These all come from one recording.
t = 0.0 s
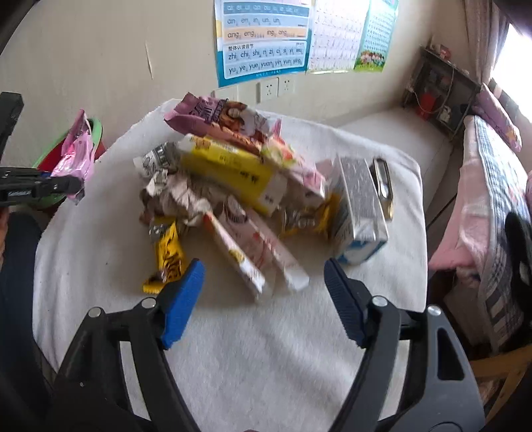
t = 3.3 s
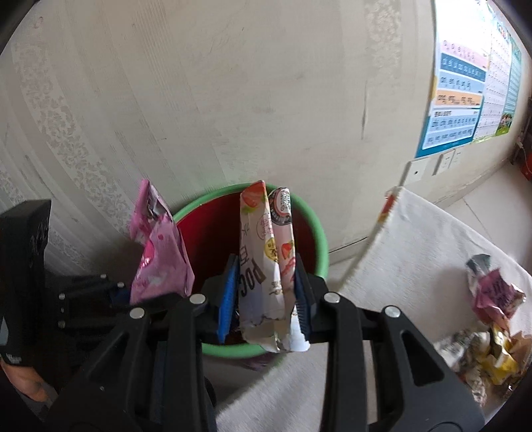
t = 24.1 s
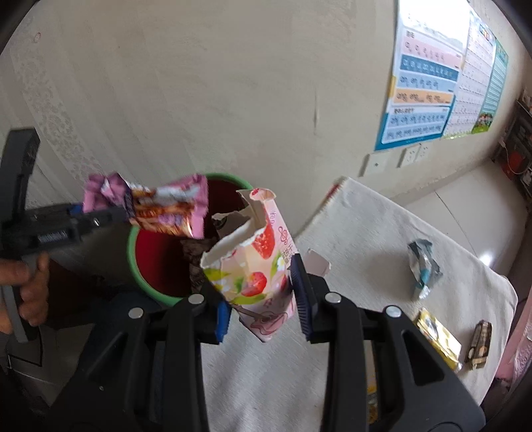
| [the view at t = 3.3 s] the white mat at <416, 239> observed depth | 9.0 inches. |
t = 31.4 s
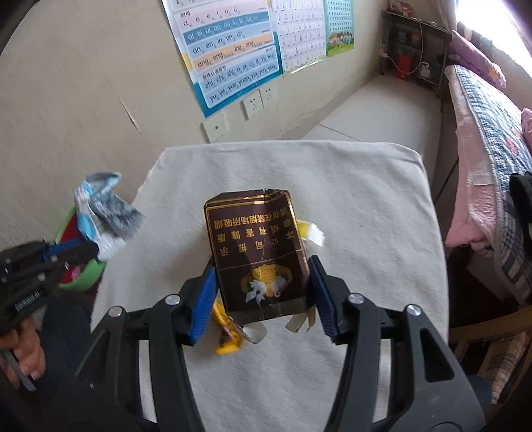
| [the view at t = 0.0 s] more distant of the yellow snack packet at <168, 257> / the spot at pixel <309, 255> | The spot at pixel <309, 255>. |
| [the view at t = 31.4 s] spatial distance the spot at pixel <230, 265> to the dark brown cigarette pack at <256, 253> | 0.6 inches. |
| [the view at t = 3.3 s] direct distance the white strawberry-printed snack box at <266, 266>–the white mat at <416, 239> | 9.9 inches. |
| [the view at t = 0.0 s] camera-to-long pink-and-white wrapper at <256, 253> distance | 6.8 inches. |
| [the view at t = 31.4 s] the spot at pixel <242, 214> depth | 4.5 inches. |
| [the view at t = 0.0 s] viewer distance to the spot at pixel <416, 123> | 53.9 inches. |
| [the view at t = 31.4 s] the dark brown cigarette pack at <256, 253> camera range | 4.3 inches. |
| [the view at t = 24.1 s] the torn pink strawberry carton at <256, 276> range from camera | 3.0 inches. |
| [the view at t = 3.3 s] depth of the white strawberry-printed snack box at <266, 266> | 3.8 inches. |
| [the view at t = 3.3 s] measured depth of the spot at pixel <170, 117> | 9.1 inches. |
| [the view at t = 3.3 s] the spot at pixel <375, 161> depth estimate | 15.1 inches. |
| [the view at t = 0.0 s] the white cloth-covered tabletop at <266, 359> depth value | 5.6 inches. |
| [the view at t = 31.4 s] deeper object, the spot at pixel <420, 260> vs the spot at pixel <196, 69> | The spot at pixel <196, 69>. |
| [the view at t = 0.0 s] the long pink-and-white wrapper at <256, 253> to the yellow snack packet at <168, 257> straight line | 3.1 inches. |
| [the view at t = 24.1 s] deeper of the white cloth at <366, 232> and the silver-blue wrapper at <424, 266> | The white cloth. |
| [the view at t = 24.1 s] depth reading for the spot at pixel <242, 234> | 3.1 inches. |
